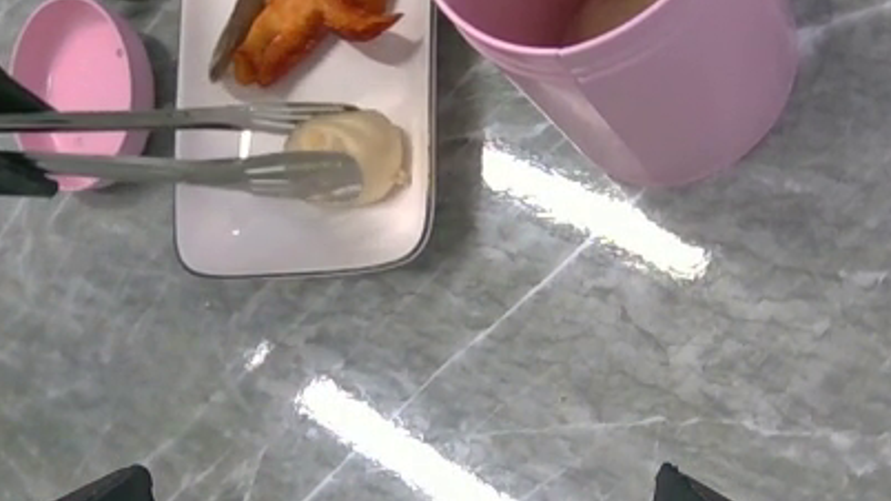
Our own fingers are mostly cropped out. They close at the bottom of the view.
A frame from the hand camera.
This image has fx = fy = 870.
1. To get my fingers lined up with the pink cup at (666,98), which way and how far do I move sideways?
8.3 centimetres to the right.
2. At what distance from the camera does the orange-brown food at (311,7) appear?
Approx. 43.9 centimetres.
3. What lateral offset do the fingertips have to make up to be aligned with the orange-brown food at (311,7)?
5.7 centimetres to the left.
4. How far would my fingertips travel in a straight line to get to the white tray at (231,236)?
Approx. 35.0 centimetres.
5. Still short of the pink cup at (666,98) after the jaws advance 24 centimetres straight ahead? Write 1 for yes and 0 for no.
0
